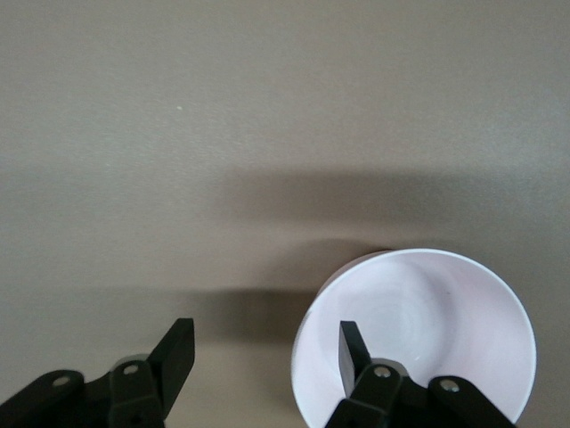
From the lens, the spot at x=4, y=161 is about 194 mm away.
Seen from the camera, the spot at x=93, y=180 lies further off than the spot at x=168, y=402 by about 69 mm.
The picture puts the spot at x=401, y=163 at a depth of 197 mm.
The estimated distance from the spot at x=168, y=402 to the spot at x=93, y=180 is 131 mm.
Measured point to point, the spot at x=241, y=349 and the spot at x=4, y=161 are 174 mm apart.
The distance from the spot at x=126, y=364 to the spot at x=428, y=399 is 97 mm.
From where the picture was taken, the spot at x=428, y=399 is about 104 mm away.
